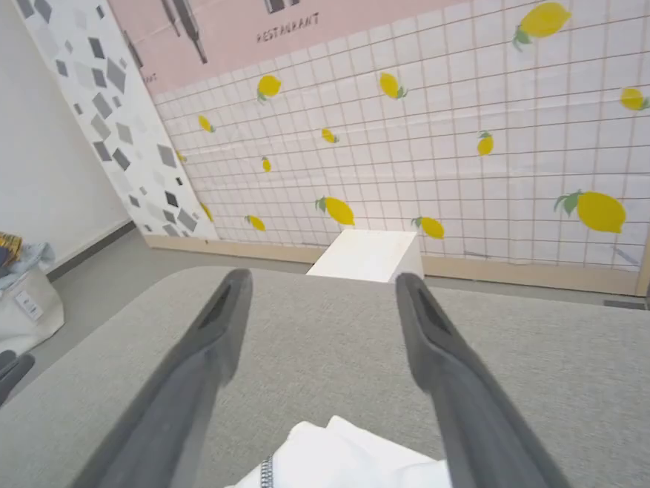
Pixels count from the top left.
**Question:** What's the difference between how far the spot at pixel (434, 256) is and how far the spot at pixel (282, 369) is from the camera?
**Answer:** About 0.622 metres.

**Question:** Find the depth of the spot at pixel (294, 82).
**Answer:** About 0.896 metres.

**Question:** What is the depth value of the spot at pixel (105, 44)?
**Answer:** About 1.130 metres.

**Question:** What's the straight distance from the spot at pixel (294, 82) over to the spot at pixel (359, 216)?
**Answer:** About 0.384 metres.

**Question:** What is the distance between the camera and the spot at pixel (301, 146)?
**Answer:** About 0.991 metres.

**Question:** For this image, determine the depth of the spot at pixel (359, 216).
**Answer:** About 1.028 metres.

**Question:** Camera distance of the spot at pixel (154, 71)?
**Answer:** About 1.092 metres.

